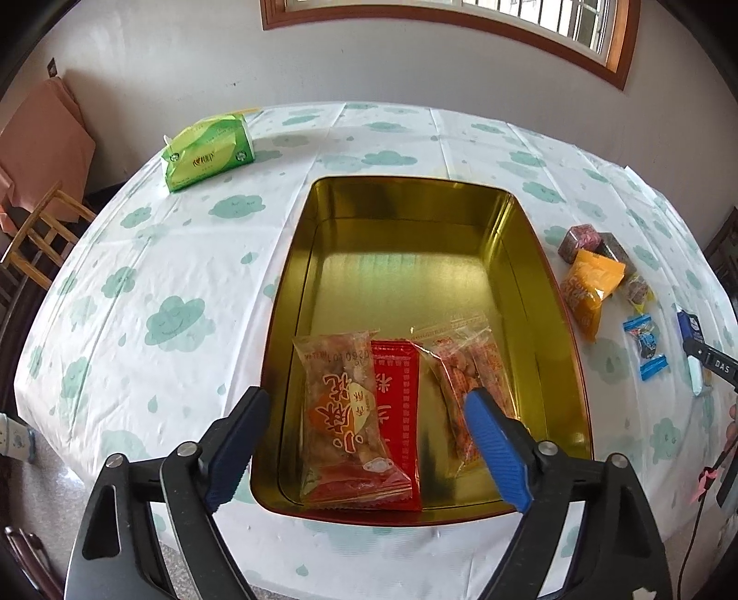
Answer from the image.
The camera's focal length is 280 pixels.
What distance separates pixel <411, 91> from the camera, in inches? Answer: around 34.6 in
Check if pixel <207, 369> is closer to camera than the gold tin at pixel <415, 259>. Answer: yes
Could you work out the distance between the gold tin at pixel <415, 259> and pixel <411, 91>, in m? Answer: around 1.078 m
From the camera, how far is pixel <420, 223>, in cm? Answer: around 25.5 cm
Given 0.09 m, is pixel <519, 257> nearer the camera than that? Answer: no
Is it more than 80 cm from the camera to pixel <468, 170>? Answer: no
